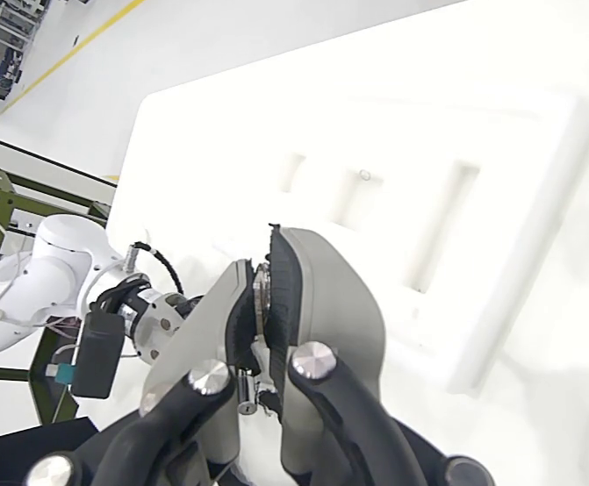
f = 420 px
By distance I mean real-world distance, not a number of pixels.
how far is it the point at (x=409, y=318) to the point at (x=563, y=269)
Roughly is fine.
11 cm
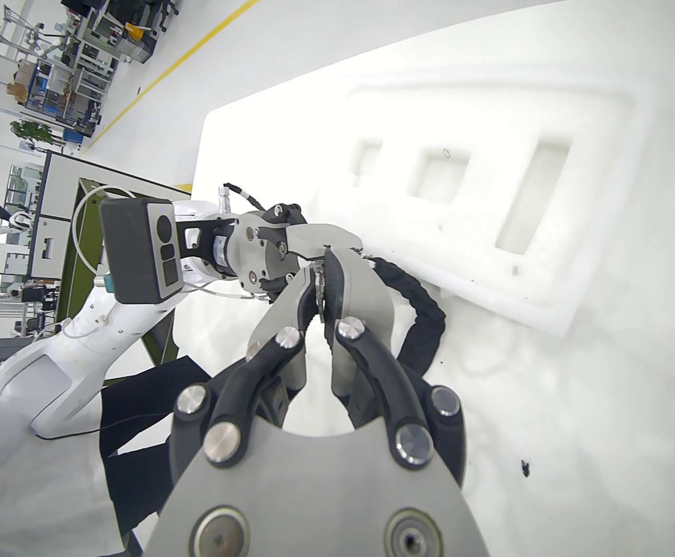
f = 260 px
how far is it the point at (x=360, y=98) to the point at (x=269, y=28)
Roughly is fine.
193 cm
